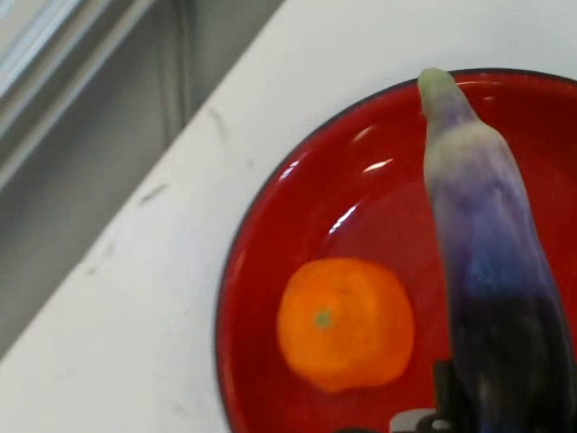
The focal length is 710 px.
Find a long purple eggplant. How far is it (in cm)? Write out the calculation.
Pixel: (510, 330)
Opposite edges: (448, 299), (553, 281)
Apparent size = √((553 − 448)² + (299 − 281)²) = 107 px
Real size ≈ 2.3 cm
Distance = focal length × real size ÷ apparent size = 710 × 2.3 ÷ 107 = 15.3 cm
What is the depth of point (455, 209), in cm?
16.0
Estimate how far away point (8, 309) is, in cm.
60.5
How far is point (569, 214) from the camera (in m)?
0.35
